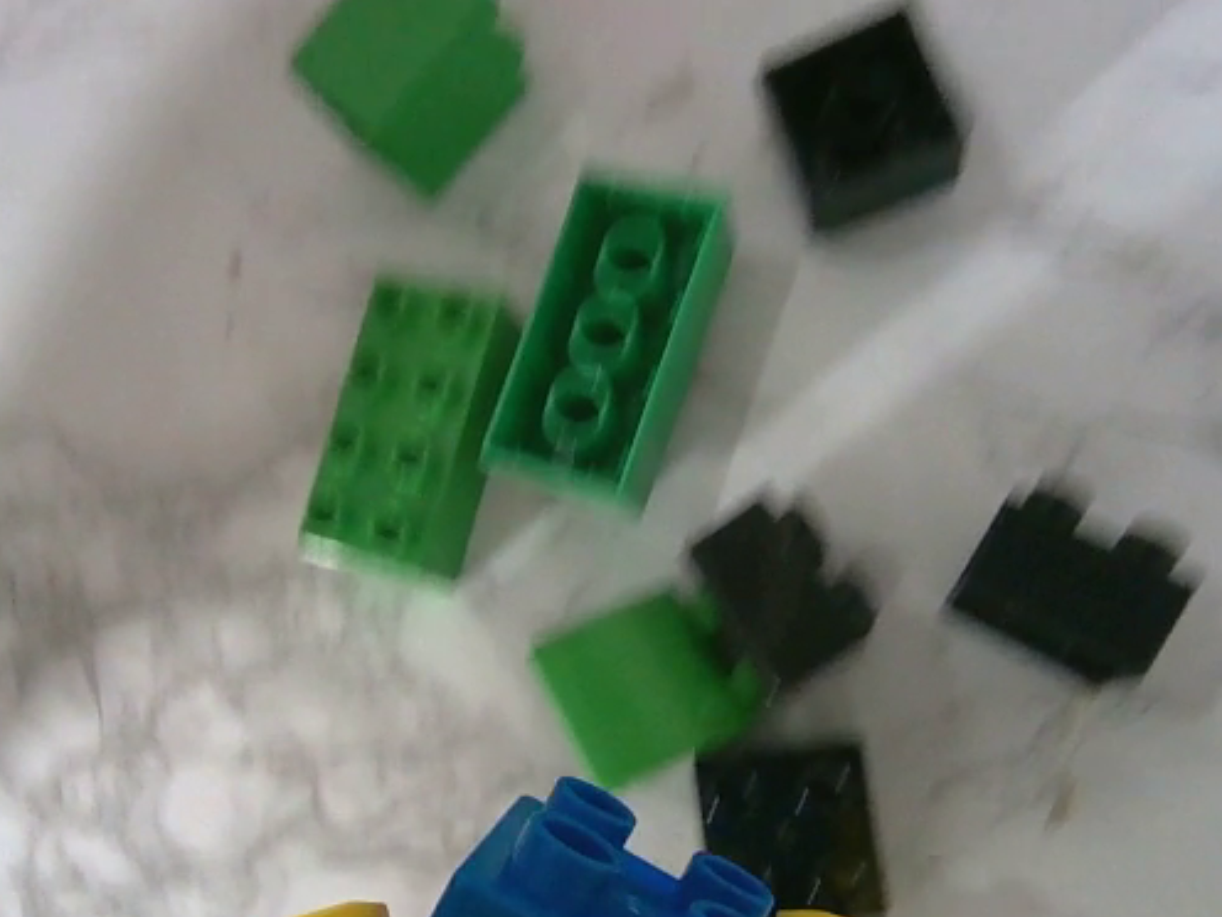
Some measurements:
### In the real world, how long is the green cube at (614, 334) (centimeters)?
6.5 cm

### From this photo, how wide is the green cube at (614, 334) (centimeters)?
3.5 cm

